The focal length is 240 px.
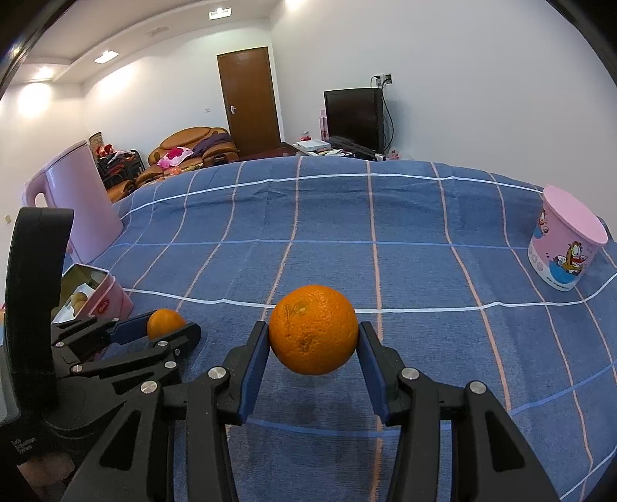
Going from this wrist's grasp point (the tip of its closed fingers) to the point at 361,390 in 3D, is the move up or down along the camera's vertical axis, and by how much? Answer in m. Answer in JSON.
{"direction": "down", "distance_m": 0.040}

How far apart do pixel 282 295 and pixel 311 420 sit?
0.106m

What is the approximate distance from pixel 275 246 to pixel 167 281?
12.8 cm

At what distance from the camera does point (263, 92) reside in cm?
327.6

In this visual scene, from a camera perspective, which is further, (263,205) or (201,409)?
(263,205)

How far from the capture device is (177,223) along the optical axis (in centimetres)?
31.5

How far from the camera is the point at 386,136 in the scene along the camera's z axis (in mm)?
1357

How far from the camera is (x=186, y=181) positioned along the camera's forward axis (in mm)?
331

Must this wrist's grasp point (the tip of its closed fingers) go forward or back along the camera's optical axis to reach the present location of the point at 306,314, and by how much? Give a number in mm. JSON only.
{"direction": "back", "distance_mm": 25}

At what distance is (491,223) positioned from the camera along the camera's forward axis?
0.226 metres

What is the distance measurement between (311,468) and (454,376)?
10.5cm

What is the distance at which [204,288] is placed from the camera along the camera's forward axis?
0.213 m

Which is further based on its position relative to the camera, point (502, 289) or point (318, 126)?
point (318, 126)

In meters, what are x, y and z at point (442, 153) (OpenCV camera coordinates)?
(0.695, -0.593, 1.016)

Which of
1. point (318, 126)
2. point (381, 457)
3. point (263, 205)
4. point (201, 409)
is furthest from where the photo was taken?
point (318, 126)

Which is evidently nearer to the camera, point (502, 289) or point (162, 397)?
point (162, 397)

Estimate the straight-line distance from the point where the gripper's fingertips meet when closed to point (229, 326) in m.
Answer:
0.083

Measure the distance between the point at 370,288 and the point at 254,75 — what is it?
4.457 metres

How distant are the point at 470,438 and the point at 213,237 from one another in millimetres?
307

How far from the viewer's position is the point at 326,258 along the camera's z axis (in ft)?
0.755

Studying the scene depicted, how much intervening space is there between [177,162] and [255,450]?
135.63 inches

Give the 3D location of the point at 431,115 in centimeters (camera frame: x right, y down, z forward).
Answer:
(64.4, -80.5, 96.0)

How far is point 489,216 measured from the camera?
0.227 m

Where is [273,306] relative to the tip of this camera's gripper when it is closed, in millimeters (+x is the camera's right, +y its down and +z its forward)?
(-32, -4, 61)

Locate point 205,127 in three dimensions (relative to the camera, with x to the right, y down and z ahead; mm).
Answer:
(-1698, -2221, 3070)

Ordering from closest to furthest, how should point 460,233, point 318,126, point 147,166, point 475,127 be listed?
point 460,233 → point 475,127 → point 318,126 → point 147,166

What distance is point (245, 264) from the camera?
0.770ft
